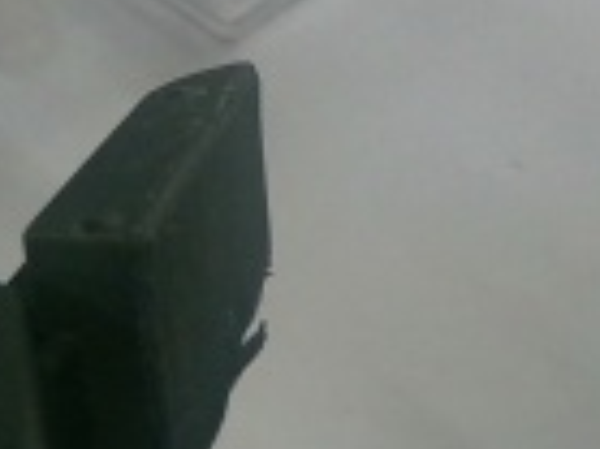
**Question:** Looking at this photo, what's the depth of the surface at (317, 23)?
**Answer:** 0.262 metres

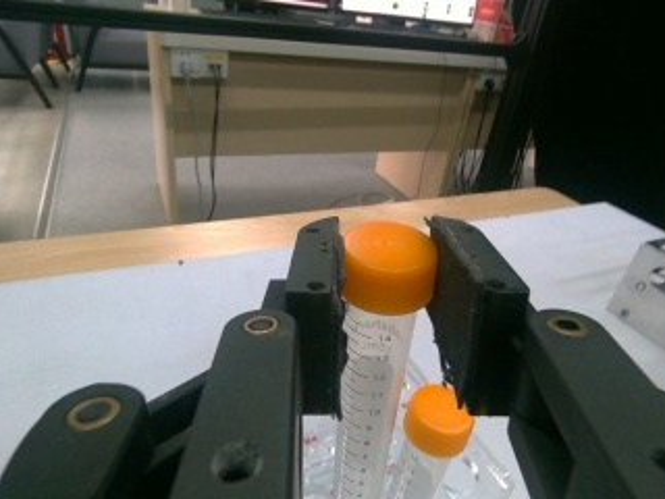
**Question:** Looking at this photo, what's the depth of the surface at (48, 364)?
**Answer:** 0.289 metres

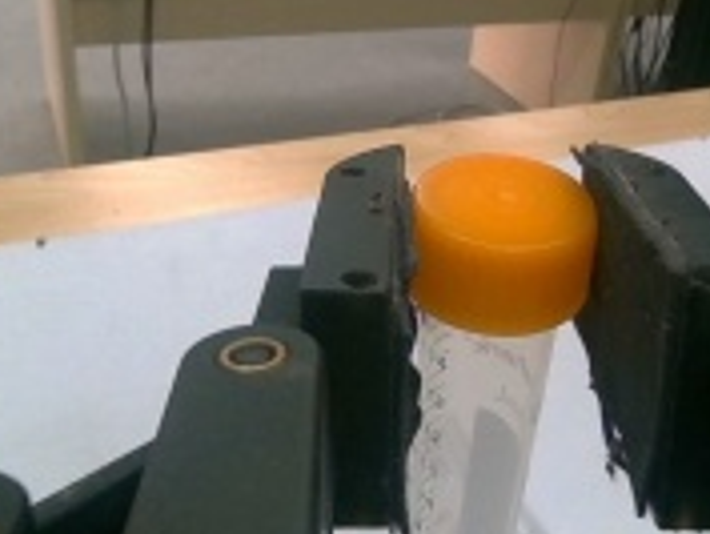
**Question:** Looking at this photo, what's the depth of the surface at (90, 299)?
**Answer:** 0.367 metres

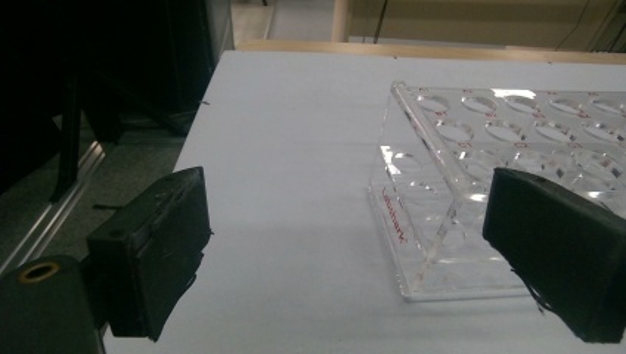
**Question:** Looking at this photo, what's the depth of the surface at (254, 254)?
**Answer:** 0.166 metres

